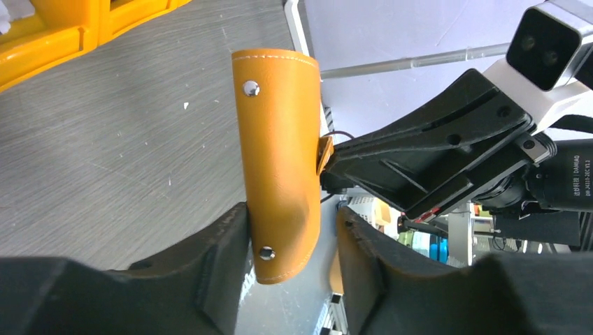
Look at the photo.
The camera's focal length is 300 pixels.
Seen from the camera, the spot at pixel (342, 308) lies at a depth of 95.1 cm.
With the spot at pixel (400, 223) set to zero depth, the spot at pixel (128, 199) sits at -128.2 cm.
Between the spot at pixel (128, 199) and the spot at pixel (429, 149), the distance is 30.4 cm.
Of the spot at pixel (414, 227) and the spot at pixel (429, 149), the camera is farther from the spot at pixel (414, 227).
